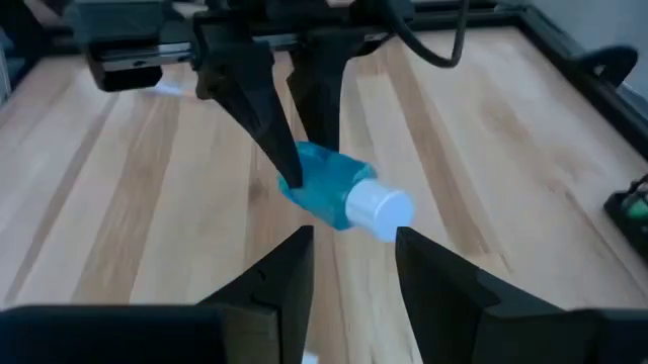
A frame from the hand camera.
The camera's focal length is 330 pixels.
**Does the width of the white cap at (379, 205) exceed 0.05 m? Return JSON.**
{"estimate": false}

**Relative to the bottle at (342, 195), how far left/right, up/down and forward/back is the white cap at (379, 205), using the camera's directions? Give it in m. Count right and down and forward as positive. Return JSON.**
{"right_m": 0.014, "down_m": 0.004, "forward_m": -0.016}

